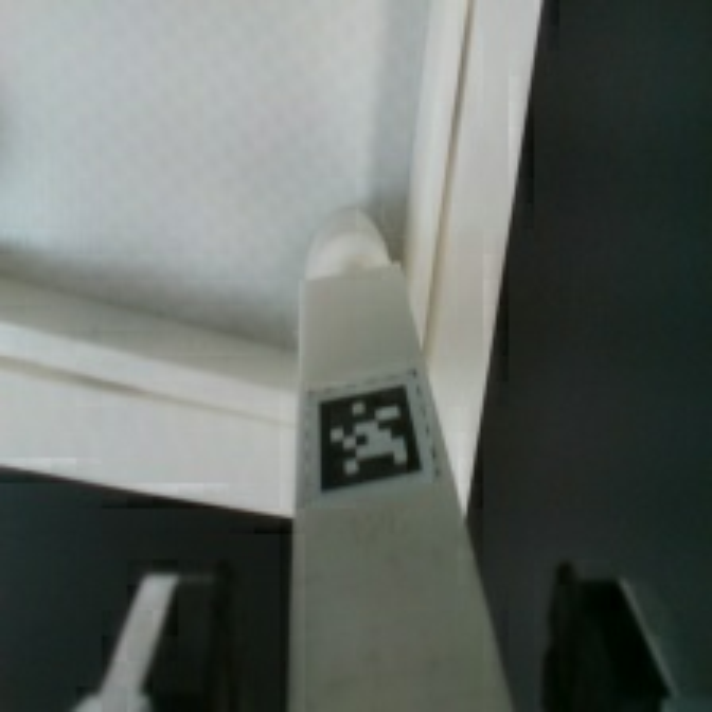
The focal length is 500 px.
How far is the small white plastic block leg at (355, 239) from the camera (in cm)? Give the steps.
Actual size: about 2.5 cm
Edge pixels: (311, 248), (380, 235)
Size in pixels = sqrt((380 - 311)^2 + (248 - 235)^2) = 70 px
Depth = focal length * actual size / size in pixels = 500 * 2.5 / 70 = 17.9 cm
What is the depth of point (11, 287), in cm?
18.2
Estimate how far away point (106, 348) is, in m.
0.17
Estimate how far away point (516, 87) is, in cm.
16.2
